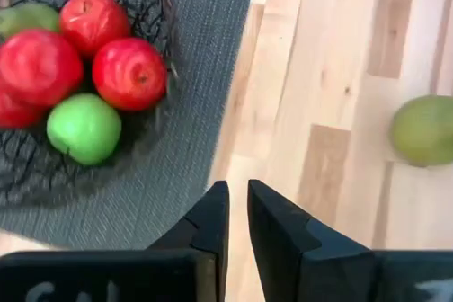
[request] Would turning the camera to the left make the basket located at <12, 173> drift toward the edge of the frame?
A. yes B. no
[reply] B.
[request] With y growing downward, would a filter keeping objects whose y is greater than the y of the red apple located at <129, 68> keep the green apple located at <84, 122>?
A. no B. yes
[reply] B.
